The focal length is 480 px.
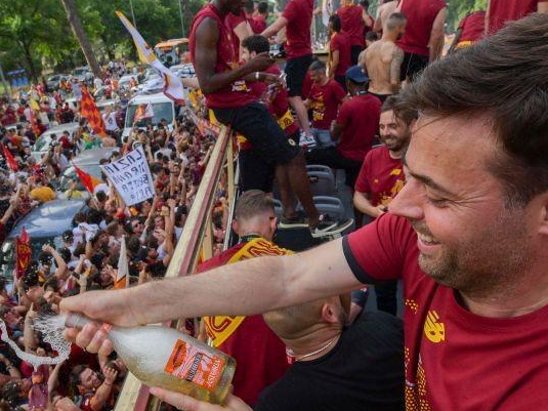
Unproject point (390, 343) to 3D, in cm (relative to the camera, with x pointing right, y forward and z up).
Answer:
(45, 188, -55)

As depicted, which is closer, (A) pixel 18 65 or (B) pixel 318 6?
(A) pixel 18 65

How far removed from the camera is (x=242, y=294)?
1.73m

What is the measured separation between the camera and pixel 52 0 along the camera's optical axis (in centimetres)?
4111

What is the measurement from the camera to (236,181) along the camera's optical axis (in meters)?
5.58

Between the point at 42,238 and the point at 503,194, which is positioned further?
the point at 42,238

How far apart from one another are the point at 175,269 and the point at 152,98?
45.1 ft

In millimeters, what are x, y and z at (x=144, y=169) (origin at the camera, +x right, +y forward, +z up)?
(-1371, 5005, 368)

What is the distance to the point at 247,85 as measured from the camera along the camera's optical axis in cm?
430

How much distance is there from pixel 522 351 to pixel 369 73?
5.60 metres

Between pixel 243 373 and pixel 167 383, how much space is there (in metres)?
1.30

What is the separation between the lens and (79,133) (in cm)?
1582

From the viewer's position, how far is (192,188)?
744 cm

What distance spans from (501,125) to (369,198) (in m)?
3.18

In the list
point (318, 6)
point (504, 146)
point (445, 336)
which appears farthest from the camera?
point (318, 6)

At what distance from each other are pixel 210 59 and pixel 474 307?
3.27m

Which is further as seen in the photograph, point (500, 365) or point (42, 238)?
point (42, 238)

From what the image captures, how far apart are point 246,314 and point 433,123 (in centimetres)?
93

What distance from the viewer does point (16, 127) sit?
2132 centimetres

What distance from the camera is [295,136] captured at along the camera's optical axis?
261 inches

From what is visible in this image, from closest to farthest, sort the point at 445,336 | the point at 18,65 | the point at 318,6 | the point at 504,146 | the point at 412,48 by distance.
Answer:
the point at 504,146 → the point at 445,336 → the point at 412,48 → the point at 18,65 → the point at 318,6

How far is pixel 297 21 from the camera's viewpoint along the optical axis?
7.39 meters

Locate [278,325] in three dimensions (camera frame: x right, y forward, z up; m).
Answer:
(0.01, 1.84, -0.47)
